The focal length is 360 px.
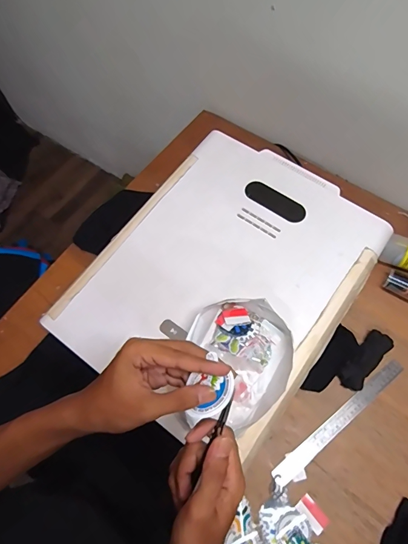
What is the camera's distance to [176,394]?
333 mm

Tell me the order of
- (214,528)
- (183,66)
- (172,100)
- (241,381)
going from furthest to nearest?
1. (172,100)
2. (183,66)
3. (241,381)
4. (214,528)

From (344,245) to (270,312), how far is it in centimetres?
19.6

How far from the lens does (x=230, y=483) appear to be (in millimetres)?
334

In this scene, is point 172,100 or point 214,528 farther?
point 172,100

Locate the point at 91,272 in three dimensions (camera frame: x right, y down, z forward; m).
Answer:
(-0.199, 0.001, 0.639)

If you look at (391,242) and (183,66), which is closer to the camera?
(391,242)

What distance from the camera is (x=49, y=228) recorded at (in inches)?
72.31

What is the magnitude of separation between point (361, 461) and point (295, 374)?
0.258m

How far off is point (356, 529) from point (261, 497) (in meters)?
0.167

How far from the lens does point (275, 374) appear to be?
0.544m

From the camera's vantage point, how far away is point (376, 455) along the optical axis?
65.8 centimetres

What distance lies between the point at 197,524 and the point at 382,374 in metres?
0.537

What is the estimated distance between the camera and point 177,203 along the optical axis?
67.5 cm

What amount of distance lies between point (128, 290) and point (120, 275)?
0.100ft

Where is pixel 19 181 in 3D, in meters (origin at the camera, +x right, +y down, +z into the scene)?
(-0.986, -0.484, 1.929)

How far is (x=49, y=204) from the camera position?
1.873 m

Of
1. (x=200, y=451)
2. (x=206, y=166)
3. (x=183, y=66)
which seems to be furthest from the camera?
(x=183, y=66)

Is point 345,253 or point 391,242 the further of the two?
point 391,242

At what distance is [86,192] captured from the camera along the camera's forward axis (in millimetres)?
1917

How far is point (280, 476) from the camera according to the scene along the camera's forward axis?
2.115ft

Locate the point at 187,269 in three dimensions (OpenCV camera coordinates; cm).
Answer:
(-3.0, -0.4, 64.7)

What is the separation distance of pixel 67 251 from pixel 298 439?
62.7 cm
